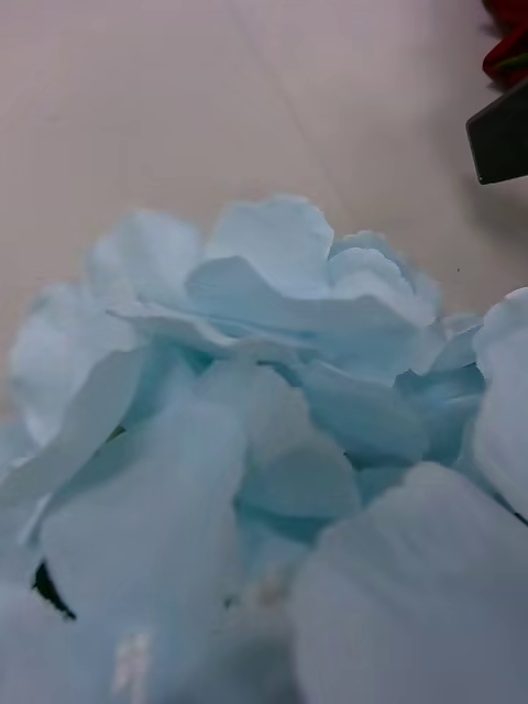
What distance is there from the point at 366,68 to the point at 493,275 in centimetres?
8.9

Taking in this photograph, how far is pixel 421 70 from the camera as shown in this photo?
16.3 centimetres

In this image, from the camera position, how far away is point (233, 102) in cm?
14.3

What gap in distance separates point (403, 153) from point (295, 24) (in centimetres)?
6.1

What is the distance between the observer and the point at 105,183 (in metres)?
0.127

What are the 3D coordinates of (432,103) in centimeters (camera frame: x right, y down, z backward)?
(6.5, -9.4, -16.1)

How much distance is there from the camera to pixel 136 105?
13.5 centimetres

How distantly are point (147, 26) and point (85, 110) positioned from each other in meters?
0.039

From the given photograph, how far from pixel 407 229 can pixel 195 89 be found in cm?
8.5

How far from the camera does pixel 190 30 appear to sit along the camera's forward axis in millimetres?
144

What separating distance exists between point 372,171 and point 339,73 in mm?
40

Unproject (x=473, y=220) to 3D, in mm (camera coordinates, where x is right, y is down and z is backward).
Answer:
(77, -48, -155)

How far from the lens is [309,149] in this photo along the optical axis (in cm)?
14.5

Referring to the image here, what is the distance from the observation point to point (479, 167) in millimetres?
138

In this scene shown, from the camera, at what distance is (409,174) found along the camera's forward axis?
6.00 inches

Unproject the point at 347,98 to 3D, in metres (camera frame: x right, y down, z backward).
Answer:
(0.031, -0.091, -0.153)

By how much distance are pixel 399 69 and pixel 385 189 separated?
5.2 cm

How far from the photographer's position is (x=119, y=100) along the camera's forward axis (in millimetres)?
134
